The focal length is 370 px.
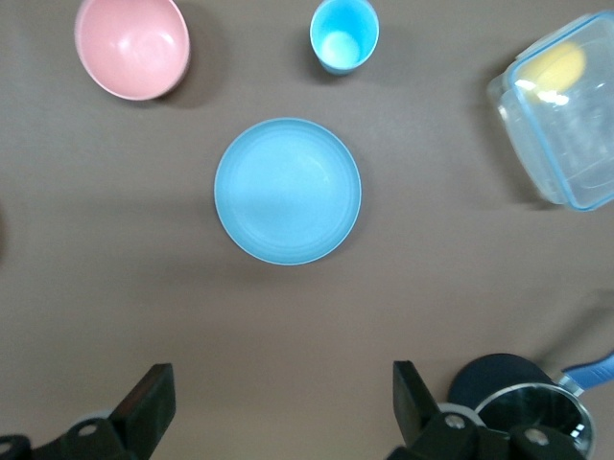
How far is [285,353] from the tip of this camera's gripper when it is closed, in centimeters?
42.6

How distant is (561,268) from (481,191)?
169 millimetres

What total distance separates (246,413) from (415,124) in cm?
51.0

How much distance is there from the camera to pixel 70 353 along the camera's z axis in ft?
1.900

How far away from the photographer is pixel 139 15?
0.469 m

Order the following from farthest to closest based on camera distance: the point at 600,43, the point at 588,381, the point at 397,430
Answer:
1. the point at 397,430
2. the point at 588,381
3. the point at 600,43

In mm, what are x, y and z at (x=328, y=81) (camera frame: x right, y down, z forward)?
(26, -201, 497)

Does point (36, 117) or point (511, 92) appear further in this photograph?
point (36, 117)

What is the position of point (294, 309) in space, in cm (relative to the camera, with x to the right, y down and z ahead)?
(-2.3, 11.6, 55.7)

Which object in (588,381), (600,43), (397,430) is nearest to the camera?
(600,43)

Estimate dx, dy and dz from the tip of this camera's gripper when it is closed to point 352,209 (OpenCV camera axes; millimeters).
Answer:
(71, -91, 355)

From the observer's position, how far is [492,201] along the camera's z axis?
1.706 ft

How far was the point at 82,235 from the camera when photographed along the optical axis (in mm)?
543

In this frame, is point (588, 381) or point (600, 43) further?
point (588, 381)

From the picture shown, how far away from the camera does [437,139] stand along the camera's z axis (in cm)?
50.6

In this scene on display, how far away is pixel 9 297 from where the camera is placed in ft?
1.849

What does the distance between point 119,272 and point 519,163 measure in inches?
23.50

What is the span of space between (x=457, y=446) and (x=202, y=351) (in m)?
0.536

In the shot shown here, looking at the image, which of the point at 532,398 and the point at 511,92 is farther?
the point at 532,398

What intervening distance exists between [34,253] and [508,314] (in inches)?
28.17

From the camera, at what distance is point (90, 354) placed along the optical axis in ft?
1.899

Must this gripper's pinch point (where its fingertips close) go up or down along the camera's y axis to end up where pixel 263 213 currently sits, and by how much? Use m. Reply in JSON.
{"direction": "up", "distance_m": 0.086}

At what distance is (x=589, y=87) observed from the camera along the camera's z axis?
43.5 centimetres

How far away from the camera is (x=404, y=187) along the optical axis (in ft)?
1.706

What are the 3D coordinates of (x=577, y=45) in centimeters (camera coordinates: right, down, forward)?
(30.9, -21.5, 42.4)

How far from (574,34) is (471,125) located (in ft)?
0.462

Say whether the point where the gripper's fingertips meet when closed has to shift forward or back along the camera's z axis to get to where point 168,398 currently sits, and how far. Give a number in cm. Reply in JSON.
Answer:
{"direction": "back", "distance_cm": 2.0}
